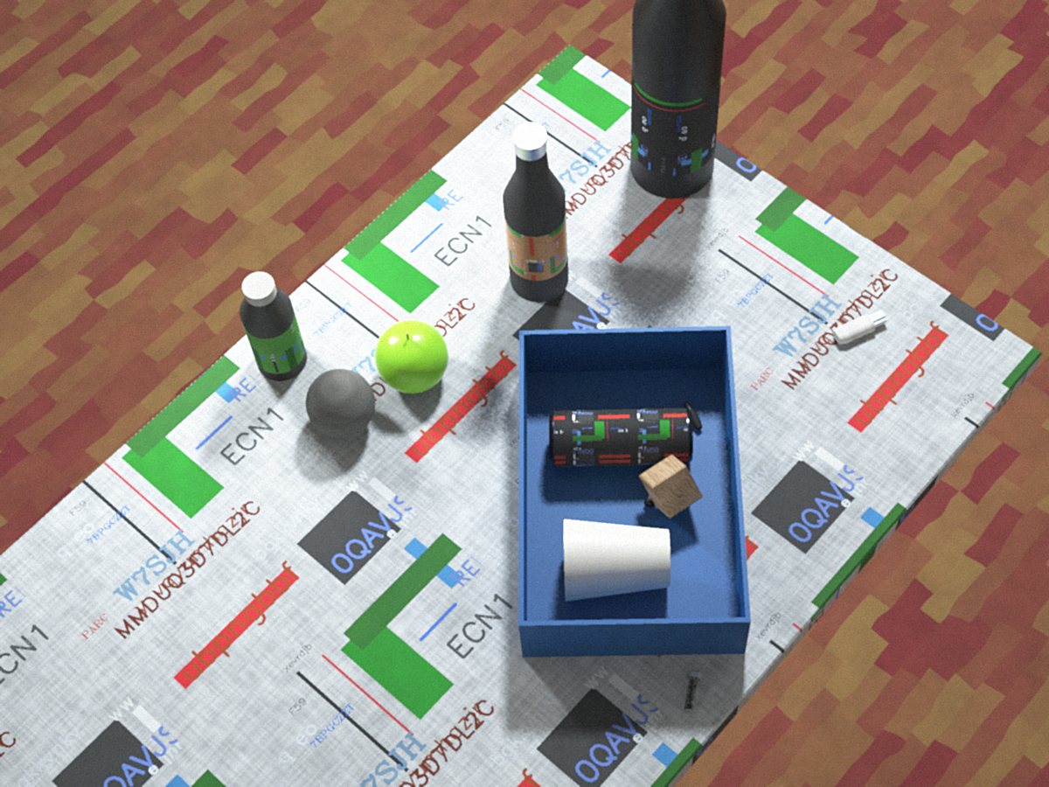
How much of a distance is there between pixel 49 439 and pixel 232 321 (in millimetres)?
351

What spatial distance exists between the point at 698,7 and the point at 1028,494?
133.2cm

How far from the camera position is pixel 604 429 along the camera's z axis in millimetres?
1615

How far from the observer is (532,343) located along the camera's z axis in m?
1.66

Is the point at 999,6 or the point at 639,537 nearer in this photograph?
the point at 639,537

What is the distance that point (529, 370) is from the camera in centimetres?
170.6

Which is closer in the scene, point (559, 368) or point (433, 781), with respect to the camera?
point (433, 781)

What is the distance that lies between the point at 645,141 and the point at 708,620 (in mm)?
515

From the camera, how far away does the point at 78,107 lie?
312.2cm

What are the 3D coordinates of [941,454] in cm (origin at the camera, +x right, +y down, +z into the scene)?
(39.6, 5.8, 164.8)

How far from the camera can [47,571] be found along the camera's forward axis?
1.63 meters

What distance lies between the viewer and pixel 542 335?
5.410 ft

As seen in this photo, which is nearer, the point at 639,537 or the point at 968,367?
the point at 639,537

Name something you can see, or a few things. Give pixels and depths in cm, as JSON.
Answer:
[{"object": "cup", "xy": [614, 559], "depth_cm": 153.5}, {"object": "bottle", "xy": [535, 220], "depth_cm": 163.2}]

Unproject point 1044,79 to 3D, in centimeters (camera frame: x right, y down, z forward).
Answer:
(91.5, -55.3, 305.6)

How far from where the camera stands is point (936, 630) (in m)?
2.56

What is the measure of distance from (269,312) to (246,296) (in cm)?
2.8

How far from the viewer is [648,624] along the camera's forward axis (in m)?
1.50
